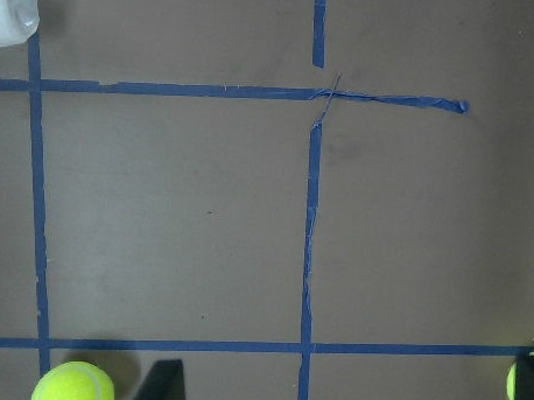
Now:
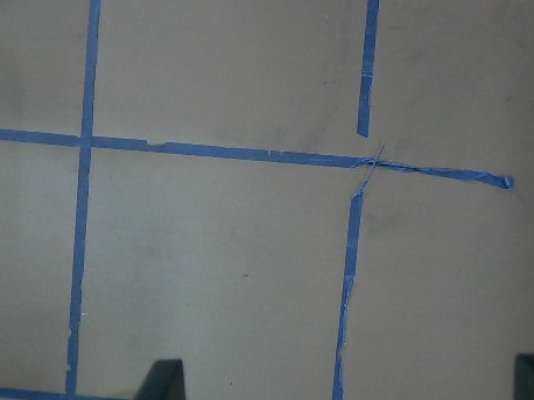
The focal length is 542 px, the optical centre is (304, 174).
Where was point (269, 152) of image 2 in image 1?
[225, 87]
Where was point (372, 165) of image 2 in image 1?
[329, 95]
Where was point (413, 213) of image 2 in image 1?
[371, 142]
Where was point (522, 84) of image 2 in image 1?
[475, 7]
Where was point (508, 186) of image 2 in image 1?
[463, 110]
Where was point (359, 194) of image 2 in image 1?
[318, 125]
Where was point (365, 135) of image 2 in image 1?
[321, 66]
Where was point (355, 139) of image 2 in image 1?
[310, 70]
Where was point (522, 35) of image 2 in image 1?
out of view
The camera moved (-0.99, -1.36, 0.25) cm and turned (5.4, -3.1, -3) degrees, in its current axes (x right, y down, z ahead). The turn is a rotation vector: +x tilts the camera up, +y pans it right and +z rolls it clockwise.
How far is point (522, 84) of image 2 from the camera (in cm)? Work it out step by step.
In image 1: (475, 7)
Lens distortion: small
Corrected for the turn = (475, 7) rotated by (-5.4, 3.1, 3) degrees = (511, 69)
Shift in y = 69 - 84 = -15 px
Pixels from centre = 69 - 174 = -105 px
Depth = (focal length × move down - pixels from centre × move ahead) / shift = (542 × (-1.36) - (-105) × 0.25) / (-15) = (-737.12 - (-26.25)) / (-15) = -710.87 / (-15) = 47.4 cm
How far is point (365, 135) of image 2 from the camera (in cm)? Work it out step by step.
In image 1: (321, 66)
Lens distortion: small
Corrected for the turn = (321, 66) rotated by (-5.4, 3.1, 3) degrees = (354, 120)
Shift in y = 120 - 135 = -15 px
Pixels from centre = 120 - 174 = -54 px
Depth = (focal length × move down - pixels from centre × move ahead) / shift = (542 × (-1.36) - (-54) × 0.25) / (-15) = (-737.12 - (-13.5)) / (-15) = -723.62 / (-15) = 48.2 cm
